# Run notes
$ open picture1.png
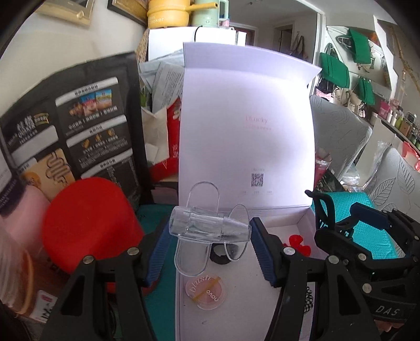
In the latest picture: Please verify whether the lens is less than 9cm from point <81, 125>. No.
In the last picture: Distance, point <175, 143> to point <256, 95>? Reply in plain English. I'd say 14.9cm.
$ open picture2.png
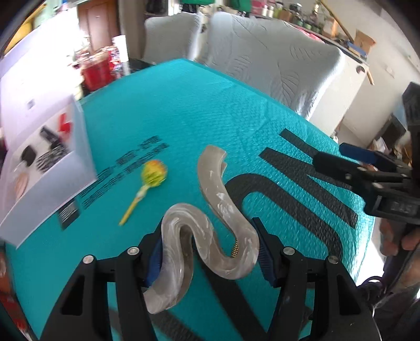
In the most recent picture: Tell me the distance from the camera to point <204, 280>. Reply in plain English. Roughly 12.3cm from the viewpoint.
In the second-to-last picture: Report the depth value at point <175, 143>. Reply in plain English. 25.2cm, roughly.
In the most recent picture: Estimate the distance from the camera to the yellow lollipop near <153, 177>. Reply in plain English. It's about 15.8cm away.
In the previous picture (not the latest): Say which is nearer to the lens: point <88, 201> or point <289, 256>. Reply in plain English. point <289, 256>
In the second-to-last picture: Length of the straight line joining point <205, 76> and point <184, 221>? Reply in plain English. roughly 21.4cm
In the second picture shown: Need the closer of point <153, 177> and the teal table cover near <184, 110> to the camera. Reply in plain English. It looks like point <153, 177> is nearer.
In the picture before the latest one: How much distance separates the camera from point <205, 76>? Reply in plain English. The camera is 21.1cm from point <205, 76>.
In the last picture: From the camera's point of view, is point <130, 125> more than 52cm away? No.
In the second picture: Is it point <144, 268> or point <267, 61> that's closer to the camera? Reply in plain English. point <144, 268>
